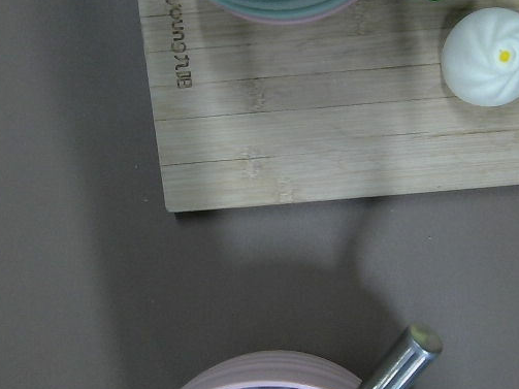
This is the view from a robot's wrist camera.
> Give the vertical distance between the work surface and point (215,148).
Roughly 16 millimetres
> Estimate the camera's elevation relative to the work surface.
Roughly 338 millimetres
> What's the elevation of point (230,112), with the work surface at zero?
Roughly 16 millimetres
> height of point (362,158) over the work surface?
Roughly 15 millimetres
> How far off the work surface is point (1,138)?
Roughly 0 millimetres
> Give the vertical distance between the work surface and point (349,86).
Roughly 16 millimetres
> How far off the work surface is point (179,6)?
Roughly 16 millimetres
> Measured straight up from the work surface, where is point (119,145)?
Roughly 0 millimetres
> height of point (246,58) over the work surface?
Roughly 16 millimetres
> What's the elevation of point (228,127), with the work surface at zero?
Roughly 16 millimetres
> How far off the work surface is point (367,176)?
Roughly 15 millimetres
